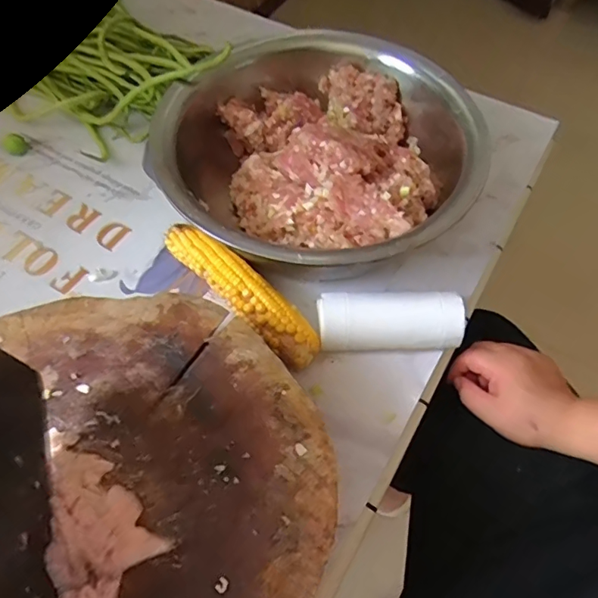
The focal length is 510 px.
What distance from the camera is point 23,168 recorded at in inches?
22.74

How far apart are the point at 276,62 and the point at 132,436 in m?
0.48

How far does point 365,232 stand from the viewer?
0.44 metres

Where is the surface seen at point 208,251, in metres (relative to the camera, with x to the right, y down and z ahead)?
(-0.084, -0.044, 0.469)

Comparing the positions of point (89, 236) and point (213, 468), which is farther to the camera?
point (89, 236)

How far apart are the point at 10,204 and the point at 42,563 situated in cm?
40.8

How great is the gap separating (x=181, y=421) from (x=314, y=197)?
228 mm

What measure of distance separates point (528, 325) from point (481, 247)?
70.1 centimetres

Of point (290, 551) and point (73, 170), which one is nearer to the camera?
point (290, 551)

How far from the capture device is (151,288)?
0.50 metres

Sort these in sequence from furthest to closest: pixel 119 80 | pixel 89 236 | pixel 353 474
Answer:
1. pixel 119 80
2. pixel 89 236
3. pixel 353 474

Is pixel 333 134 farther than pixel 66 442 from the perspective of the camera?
Yes

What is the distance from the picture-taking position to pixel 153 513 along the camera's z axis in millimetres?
303

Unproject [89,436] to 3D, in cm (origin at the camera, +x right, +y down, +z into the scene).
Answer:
(-13.5, 8.9, 32.8)

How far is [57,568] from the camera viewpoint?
0.27 meters

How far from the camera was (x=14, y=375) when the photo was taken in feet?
0.94

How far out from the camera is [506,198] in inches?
21.96

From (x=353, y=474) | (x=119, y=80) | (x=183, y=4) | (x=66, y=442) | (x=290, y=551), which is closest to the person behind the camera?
(x=290, y=551)

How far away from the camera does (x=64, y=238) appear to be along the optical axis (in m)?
0.53

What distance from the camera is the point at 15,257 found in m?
0.51

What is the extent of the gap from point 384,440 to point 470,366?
0.388 ft

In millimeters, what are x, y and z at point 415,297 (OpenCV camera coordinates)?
(100, -2, 432)

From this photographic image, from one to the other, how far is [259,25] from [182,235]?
447 millimetres
